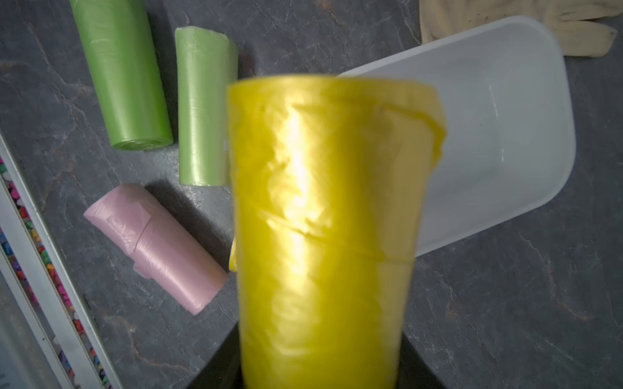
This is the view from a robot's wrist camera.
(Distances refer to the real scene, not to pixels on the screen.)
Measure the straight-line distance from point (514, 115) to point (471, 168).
6.3 cm
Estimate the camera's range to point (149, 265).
20.0 cm
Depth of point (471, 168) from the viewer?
26.3 cm
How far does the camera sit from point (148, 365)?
25.5 cm
